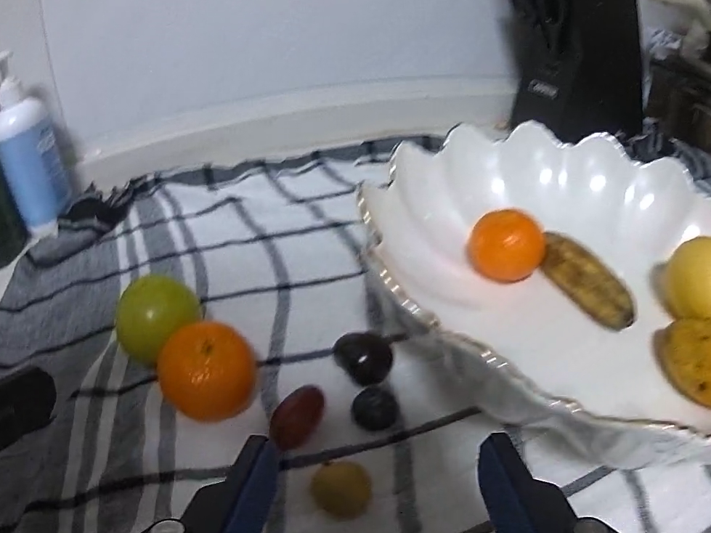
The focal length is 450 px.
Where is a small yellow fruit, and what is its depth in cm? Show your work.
Pixel: (342, 488)
Opposite edges: (309, 490), (372, 490)
Span in pixels = 372 - 309 = 63 px
True span ≈ 2.4 cm
Distance = focal length * true span / span in pixels = 450 * 2.4 / 63 = 17.1 cm
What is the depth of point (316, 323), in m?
0.252
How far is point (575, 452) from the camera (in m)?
0.186
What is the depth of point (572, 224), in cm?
30.9
